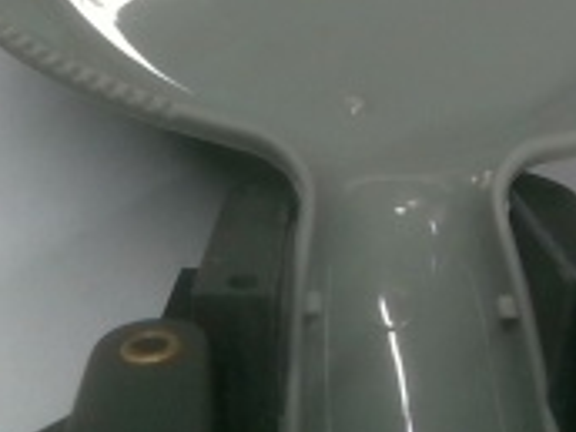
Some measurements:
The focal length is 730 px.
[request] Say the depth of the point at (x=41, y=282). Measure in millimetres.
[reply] 132
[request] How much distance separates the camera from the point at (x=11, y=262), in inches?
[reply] 5.2
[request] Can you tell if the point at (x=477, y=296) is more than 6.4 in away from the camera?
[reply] no
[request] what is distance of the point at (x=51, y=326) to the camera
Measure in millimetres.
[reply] 129
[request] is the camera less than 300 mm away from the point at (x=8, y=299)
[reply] yes
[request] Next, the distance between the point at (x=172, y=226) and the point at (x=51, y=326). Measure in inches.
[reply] 1.1
